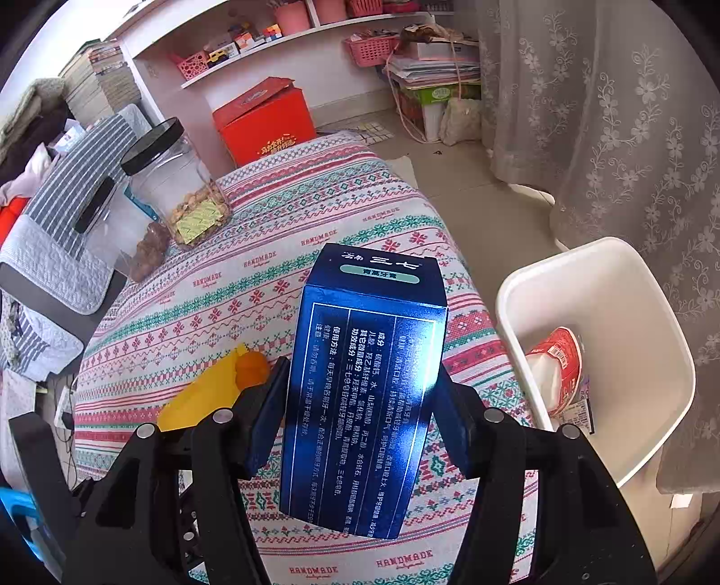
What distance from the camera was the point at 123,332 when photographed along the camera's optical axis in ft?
0.94

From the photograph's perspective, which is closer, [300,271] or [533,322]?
[300,271]

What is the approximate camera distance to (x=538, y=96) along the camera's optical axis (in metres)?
0.38

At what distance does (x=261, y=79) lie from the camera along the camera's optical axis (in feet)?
2.56

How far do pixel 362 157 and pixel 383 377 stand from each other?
347 millimetres

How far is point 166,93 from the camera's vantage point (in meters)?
0.49

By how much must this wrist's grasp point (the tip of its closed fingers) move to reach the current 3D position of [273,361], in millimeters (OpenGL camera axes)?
(-78, -23, -103)

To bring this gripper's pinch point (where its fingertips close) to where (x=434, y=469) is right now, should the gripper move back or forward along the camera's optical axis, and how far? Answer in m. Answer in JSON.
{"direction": "forward", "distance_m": 0.034}

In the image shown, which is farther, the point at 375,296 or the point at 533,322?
the point at 533,322

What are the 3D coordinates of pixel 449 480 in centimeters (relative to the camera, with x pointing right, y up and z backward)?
(6.2, -13.1, -15.6)

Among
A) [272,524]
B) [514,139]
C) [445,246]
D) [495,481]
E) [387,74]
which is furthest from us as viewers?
[387,74]

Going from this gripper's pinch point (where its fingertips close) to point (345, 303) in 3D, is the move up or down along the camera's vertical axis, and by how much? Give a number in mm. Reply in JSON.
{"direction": "up", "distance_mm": 33}

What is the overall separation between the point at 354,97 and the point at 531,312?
1087 millimetres

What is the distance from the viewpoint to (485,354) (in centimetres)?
19.7

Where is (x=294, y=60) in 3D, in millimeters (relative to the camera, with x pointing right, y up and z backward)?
(-254, 887, -751)

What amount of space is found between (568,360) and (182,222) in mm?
536

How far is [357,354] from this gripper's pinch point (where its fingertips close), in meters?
0.03

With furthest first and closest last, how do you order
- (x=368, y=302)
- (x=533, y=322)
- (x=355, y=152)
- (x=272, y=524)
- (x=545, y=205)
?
(x=545, y=205), (x=355, y=152), (x=533, y=322), (x=272, y=524), (x=368, y=302)

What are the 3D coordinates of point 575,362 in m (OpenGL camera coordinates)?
(0.271, -0.087, -0.266)

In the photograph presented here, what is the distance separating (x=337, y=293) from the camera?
102mm

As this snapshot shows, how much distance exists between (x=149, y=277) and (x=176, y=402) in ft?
0.77

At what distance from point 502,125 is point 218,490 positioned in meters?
0.74

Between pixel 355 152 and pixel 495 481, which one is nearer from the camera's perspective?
pixel 495 481

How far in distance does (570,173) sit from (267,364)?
0.60 meters

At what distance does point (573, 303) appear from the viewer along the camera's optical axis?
30.1 cm

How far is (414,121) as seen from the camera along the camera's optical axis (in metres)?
0.81

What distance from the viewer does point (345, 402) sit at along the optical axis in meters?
0.10
